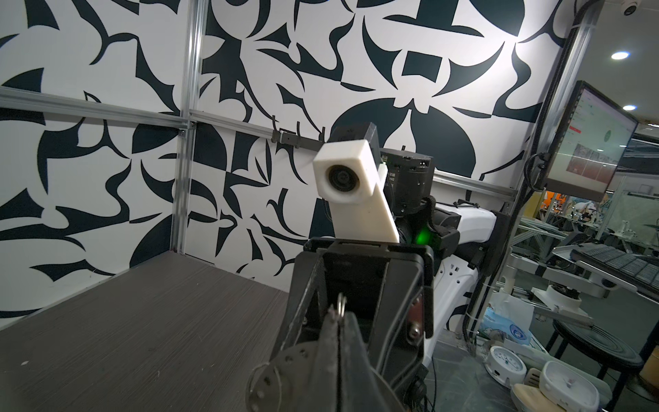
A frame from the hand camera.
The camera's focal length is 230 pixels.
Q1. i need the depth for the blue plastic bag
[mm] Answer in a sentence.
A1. That's 731 millimeters.

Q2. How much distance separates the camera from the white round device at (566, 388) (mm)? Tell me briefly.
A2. 508 millimeters from the camera.

